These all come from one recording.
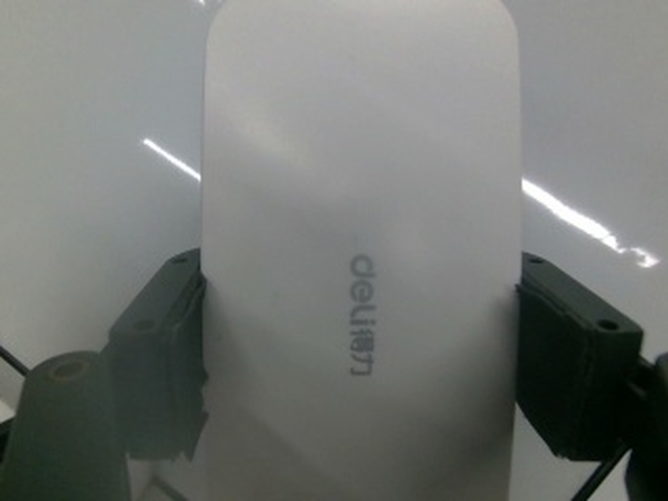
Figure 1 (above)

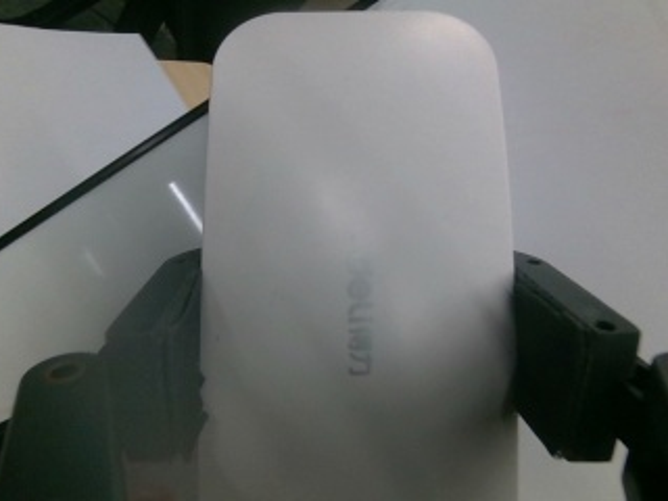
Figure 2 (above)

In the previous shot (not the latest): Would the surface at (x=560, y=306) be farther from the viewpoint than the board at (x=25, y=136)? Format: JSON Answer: {"result": false}
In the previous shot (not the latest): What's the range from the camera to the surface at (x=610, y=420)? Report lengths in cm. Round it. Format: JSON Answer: {"result_cm": 7}
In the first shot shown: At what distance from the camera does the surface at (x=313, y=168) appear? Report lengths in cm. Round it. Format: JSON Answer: {"result_cm": 8}
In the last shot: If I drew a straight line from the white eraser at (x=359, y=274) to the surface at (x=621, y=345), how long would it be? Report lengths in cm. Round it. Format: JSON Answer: {"result_cm": 4}
